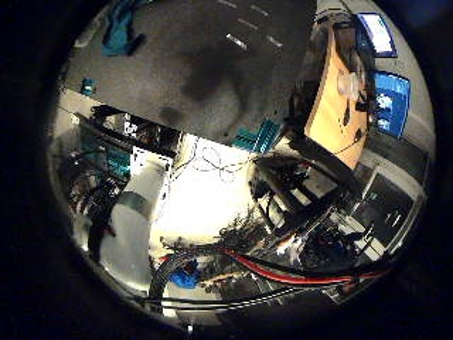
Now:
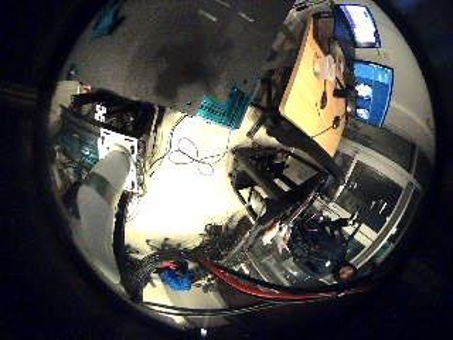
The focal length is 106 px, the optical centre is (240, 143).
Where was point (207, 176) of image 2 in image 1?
[227, 183]
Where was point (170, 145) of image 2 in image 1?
[194, 152]
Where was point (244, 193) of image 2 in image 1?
[262, 202]
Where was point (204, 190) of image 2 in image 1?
[223, 196]
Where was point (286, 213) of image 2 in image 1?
[303, 226]
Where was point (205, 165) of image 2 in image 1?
[227, 172]
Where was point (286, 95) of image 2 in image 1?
[312, 116]
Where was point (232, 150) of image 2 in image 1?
[253, 160]
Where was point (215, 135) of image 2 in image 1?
hidden
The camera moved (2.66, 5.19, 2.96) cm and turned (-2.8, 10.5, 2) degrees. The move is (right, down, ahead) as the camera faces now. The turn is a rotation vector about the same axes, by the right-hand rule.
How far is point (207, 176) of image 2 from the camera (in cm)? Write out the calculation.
Match in image 1: (227, 183)
Lens distortion: small
With the camera's turn undone = (227, 183) rotated by (2.8, -10.5, -2) degrees = (208, 179)
Shift in y = 179 - 176 = 3 px, too small to triangulate
Estimated depth ≈ 124.2 cm
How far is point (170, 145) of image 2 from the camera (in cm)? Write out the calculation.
Match in image 1: (194, 152)
Lens distortion: too large to triangulate
Estimated depth ≈ 89.3 cm
